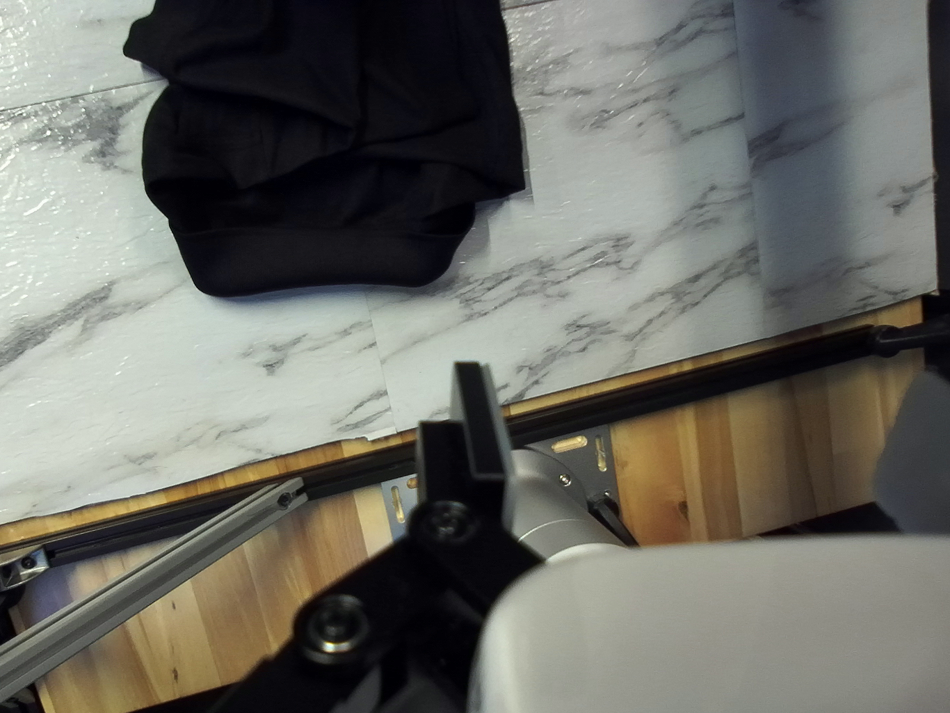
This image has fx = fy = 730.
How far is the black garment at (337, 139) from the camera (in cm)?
48.6
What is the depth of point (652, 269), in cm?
56.2
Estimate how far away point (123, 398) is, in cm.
51.8
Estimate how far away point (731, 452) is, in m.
0.608
